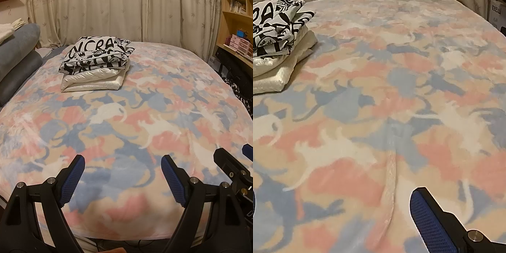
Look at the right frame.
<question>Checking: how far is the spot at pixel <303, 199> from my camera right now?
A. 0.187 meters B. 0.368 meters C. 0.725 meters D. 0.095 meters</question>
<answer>B</answer>
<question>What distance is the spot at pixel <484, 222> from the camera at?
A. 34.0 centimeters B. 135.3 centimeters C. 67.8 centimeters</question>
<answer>A</answer>
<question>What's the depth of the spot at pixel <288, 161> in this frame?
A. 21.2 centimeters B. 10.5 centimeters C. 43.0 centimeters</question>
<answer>C</answer>
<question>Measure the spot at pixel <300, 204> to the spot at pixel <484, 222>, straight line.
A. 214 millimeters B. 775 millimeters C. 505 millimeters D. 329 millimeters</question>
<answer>D</answer>
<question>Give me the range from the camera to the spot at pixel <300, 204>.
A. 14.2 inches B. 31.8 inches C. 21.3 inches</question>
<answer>A</answer>
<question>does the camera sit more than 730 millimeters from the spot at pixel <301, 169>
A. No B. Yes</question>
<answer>A</answer>
